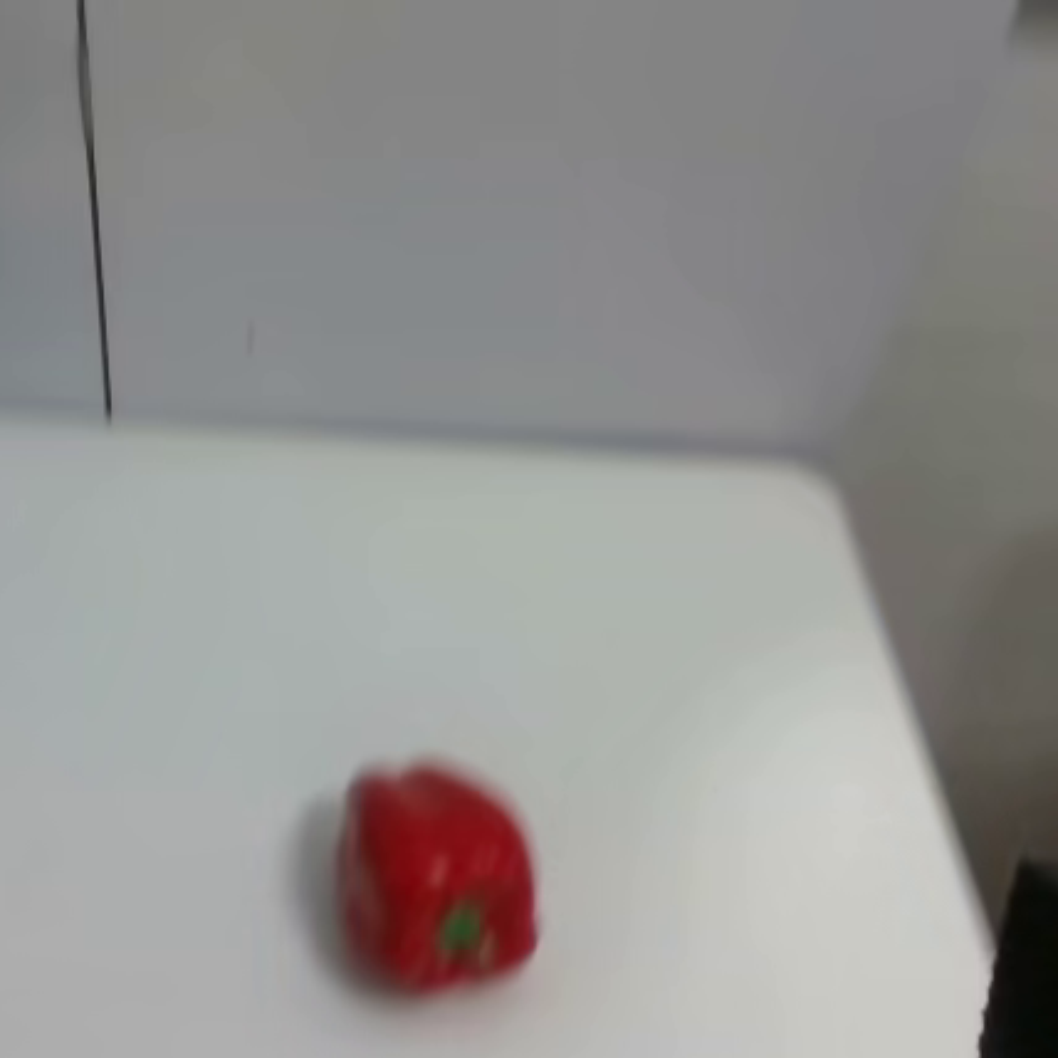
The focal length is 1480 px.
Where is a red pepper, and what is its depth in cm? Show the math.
Position in the image: (436, 866)
Edges: (420, 764), (450, 982)
Size in the image = sqrt((450 - 420)**2 + (982 - 764)**2) = 220 px
True size ~ 8.2 cm
Depth = focal length * true size / size in the image = 1480 * 8.2 / 220 = 55.2 cm
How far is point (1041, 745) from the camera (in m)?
1.025
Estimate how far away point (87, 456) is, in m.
0.740
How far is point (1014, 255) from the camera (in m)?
0.740
